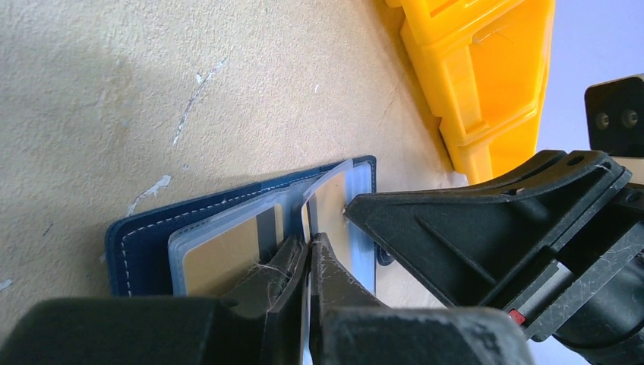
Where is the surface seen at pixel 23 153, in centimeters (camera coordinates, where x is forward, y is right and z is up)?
(7.3, -6.9, 0.7)

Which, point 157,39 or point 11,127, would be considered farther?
point 157,39

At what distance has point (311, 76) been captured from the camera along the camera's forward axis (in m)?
0.153

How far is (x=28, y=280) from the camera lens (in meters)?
0.077

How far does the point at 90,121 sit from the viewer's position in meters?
0.083

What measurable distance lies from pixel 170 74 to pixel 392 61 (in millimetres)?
160

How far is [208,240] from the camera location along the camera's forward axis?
10.4cm

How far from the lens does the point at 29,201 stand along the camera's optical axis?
0.246 feet

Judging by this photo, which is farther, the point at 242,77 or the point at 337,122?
the point at 337,122

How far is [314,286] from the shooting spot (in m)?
0.085

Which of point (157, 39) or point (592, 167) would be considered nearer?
point (157, 39)

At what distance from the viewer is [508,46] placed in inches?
11.30

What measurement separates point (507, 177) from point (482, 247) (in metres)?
0.046

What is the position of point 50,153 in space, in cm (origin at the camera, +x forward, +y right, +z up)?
(7.7, -6.6, 0.8)

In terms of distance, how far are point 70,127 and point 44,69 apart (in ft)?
0.044

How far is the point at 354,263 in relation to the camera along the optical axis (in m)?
0.191

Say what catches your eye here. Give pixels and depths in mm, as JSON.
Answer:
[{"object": "card holder", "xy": [145, 243], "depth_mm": 94}]

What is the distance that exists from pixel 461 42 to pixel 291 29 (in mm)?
108
